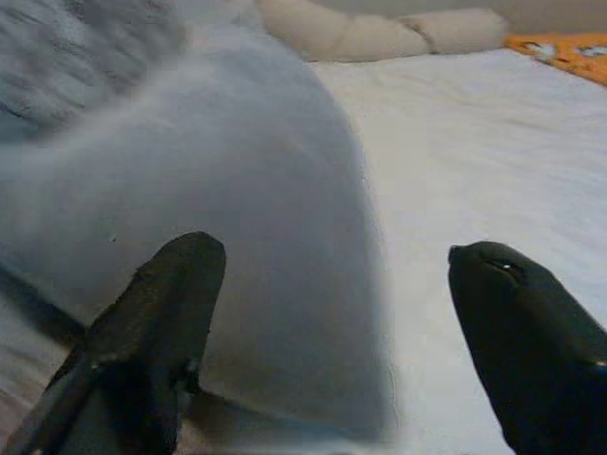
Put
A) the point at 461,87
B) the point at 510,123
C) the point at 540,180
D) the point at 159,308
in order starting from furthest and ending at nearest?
the point at 461,87 → the point at 510,123 → the point at 540,180 → the point at 159,308

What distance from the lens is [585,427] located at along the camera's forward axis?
0.060 m

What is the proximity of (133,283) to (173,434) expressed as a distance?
28 millimetres

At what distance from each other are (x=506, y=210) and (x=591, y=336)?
1.501ft

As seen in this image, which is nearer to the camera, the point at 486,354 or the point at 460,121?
the point at 486,354

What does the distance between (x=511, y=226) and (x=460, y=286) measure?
0.402 metres

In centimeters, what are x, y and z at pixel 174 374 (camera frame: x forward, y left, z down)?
(6.9, 2.2, 2.6)

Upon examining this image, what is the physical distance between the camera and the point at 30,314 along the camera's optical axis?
0.157 m

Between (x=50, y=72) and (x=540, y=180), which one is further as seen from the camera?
(x=540, y=180)

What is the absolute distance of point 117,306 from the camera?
68 millimetres

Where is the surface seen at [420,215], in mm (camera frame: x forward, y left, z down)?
(464, -136, -13)

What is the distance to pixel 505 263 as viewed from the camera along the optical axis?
0.081 metres

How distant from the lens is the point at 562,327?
6.4 centimetres

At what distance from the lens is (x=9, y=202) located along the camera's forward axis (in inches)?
6.18

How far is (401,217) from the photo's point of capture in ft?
1.519

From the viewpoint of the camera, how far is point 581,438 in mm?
61

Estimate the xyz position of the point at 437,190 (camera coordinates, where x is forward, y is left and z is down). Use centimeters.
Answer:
(51.2, -17.3, -4.7)

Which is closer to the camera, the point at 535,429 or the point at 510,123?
the point at 535,429

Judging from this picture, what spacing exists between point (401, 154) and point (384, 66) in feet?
1.670

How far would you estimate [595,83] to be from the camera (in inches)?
34.24

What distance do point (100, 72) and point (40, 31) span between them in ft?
0.117

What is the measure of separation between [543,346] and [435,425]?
0.238m

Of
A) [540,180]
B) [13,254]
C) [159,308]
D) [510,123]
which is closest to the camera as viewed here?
[159,308]
